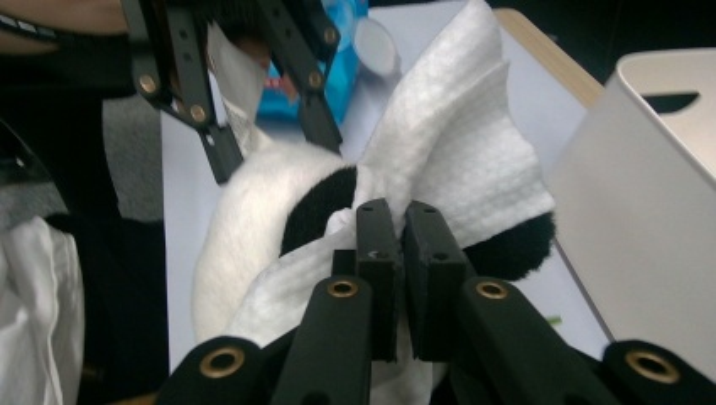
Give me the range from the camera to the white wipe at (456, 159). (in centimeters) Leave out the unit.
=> 12.9
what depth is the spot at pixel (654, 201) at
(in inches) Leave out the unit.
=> 9.2
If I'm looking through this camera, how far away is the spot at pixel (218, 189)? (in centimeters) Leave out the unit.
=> 35.2
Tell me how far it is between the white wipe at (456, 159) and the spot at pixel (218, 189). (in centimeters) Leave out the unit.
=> 28.0
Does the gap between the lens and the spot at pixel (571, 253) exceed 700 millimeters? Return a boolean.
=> false
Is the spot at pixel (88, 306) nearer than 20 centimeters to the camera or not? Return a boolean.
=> false
